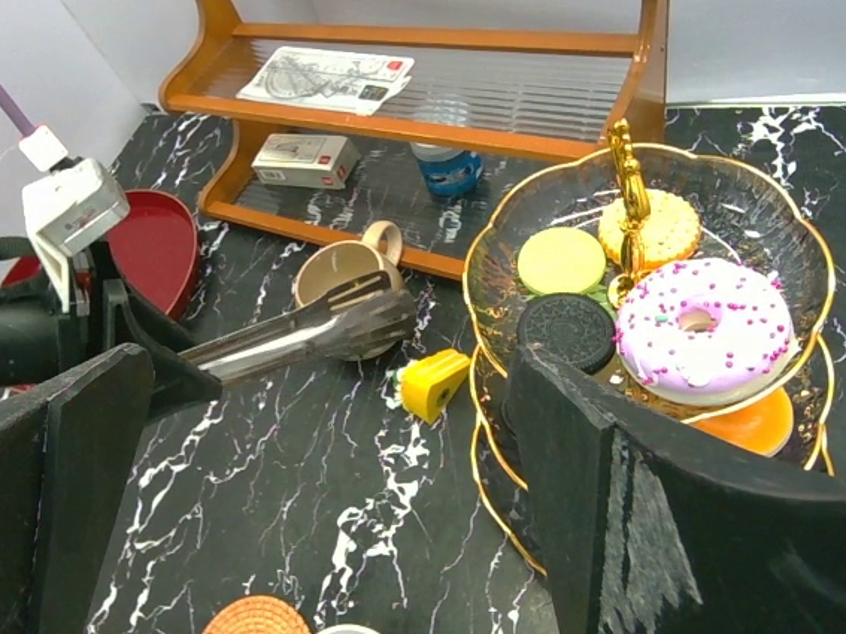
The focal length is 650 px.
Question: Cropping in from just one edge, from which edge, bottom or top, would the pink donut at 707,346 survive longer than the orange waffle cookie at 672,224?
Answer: top

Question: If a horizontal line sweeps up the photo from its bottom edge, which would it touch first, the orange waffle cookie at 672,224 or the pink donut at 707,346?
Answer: the pink donut

